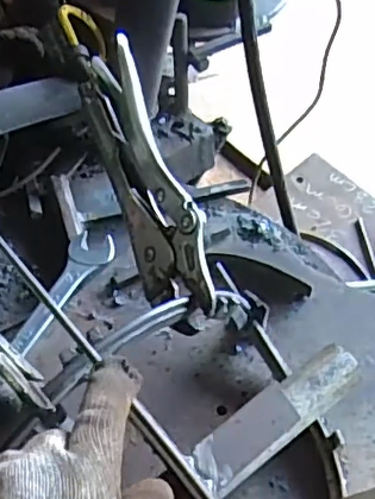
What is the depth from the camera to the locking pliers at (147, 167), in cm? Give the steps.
Opposite edges: (117, 33), (211, 314)
True size parallel to the image plane: about 20.2 cm
Size in the image = sqrt((211 - 117)^2 + (314 - 33)^2) = 296 px
Focal length: about 690 px
Depth = focal length * true size / size in the image = 690 * 20.2 / 296 = 47.1 cm
